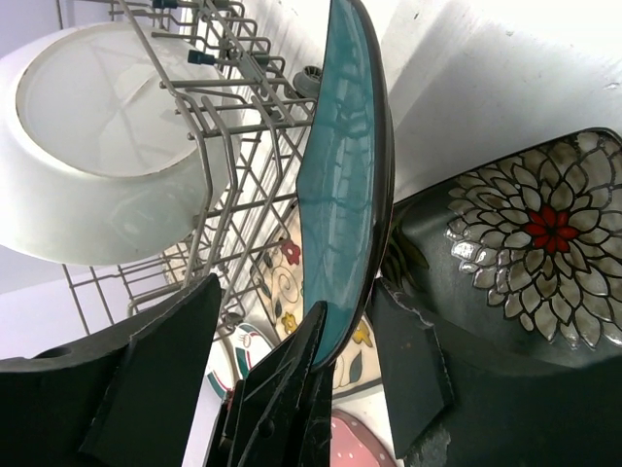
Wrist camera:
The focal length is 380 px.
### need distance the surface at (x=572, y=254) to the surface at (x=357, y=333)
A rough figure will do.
approx. 24 centimetres

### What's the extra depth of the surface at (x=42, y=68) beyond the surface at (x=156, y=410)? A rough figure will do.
approx. 17 centimetres

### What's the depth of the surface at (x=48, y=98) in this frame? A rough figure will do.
approx. 25 centimetres

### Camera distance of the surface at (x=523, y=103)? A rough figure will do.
approx. 23 centimetres

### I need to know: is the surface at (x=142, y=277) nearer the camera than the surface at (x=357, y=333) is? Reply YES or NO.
NO

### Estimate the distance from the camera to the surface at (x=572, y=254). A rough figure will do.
approx. 22 centimetres

